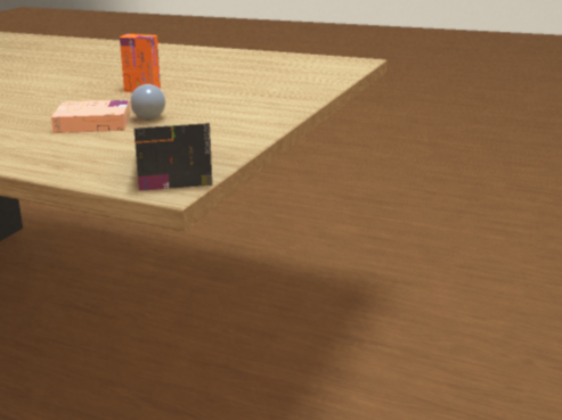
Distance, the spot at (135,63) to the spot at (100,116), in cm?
23 cm

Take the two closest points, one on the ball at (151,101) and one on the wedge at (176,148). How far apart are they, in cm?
11 cm

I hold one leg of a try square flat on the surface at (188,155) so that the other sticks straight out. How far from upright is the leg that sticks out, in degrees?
90°

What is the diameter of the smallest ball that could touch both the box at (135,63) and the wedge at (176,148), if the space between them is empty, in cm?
30 cm

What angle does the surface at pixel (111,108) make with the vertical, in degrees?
90°

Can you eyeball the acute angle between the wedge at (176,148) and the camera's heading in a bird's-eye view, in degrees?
11°

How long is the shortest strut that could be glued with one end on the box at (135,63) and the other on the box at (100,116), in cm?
14 cm

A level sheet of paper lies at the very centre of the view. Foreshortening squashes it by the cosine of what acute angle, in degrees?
66°

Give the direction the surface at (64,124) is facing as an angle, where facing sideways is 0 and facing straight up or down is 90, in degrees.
0°

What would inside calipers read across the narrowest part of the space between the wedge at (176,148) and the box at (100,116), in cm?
9 cm

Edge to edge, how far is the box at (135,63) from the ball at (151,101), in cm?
13 cm

